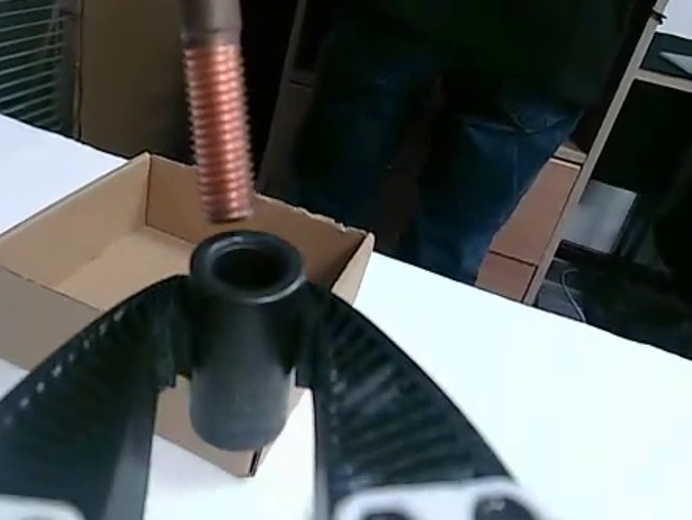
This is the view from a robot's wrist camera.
### What gripper opening do I need for the black sleeve at (248, 359)? [cm] Roughly is fine. Leave out the unit.
2

### How long is it, the black sleeve at (248, 359)? [cm] Roughly is fine. Leave out the unit.
4

